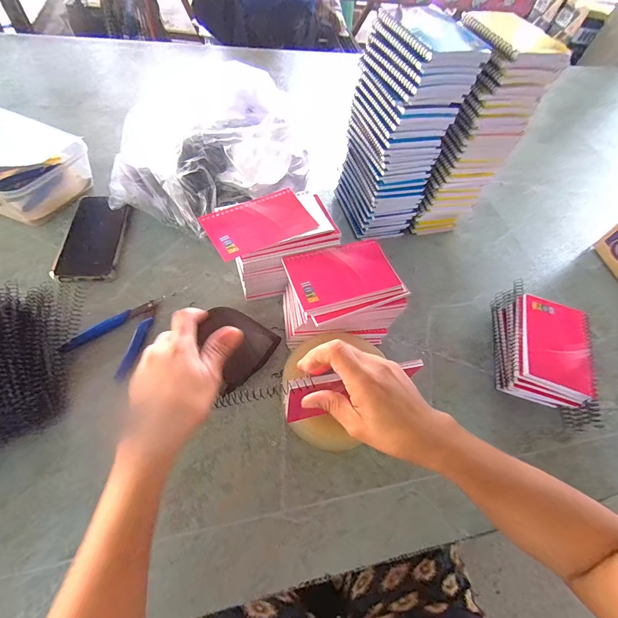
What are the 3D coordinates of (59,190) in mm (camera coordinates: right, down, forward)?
(-413, -197, 551)

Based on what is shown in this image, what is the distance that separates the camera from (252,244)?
0.402m

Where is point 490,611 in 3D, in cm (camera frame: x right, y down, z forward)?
(59.9, 99.8, 109.8)

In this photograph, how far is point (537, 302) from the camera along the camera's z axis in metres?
0.460

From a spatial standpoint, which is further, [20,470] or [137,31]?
[137,31]

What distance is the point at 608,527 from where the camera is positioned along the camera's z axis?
0.280 m

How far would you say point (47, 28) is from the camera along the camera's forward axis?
176.1cm

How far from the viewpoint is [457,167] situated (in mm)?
508

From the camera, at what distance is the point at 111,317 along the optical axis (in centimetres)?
44.4

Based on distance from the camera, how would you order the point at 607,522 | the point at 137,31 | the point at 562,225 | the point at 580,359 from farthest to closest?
the point at 137,31 → the point at 562,225 → the point at 580,359 → the point at 607,522

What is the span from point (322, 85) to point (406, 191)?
0.570 m

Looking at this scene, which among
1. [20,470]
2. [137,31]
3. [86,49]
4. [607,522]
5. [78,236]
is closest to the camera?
[607,522]

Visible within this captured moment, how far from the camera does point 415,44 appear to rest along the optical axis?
37.5cm

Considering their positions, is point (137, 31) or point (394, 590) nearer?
point (394, 590)

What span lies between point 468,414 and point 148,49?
1.209 m

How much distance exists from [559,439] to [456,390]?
5.59 inches

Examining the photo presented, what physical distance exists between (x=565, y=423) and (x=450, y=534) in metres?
0.225

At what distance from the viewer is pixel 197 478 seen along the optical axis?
36.1 centimetres

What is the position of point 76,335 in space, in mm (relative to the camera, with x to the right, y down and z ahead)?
(-290, 33, 414)

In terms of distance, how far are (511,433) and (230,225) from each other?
45.1 centimetres

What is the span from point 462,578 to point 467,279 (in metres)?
0.440

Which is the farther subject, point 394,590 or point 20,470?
point 394,590

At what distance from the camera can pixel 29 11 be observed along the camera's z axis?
1.663 meters
